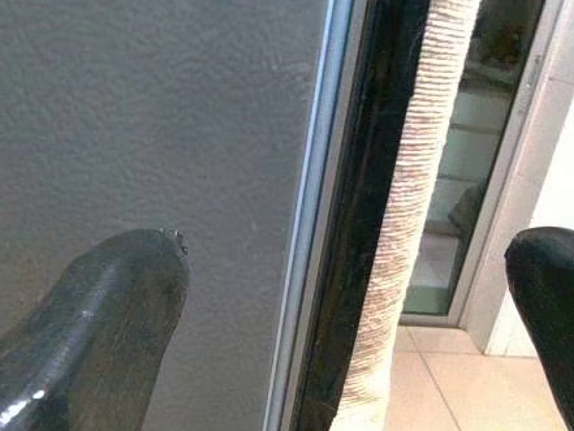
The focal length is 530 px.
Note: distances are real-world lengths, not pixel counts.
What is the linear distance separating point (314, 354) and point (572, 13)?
128.1 centimetres

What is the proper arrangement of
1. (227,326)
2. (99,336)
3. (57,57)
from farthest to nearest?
(227,326)
(57,57)
(99,336)

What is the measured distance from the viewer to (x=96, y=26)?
0.13 m

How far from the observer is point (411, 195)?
162 mm

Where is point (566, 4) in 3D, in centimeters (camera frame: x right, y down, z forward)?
(65.1, -49.0, 118.2)

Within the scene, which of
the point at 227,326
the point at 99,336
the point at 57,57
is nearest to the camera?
the point at 99,336

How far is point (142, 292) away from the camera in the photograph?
0.258 ft

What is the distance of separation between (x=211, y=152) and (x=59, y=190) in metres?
0.04

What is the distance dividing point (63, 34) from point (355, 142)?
8.2 cm

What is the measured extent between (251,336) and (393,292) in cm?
5.0

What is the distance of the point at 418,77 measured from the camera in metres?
0.14

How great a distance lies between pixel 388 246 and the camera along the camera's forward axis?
169 millimetres

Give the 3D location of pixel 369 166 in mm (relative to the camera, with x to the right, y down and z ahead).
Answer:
(25, -15, 157)

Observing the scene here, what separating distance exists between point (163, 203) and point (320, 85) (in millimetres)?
55

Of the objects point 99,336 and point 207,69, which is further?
point 207,69

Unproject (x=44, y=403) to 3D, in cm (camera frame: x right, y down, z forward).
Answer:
(-2.6, 2.0, 5.7)

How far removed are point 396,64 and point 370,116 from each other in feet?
0.05

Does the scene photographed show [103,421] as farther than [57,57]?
No

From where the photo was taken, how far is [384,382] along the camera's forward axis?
19.4 cm

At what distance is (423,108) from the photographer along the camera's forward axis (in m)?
0.15

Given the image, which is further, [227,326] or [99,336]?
[227,326]

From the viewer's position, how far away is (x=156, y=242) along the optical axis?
0.297 ft

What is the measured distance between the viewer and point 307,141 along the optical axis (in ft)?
0.49
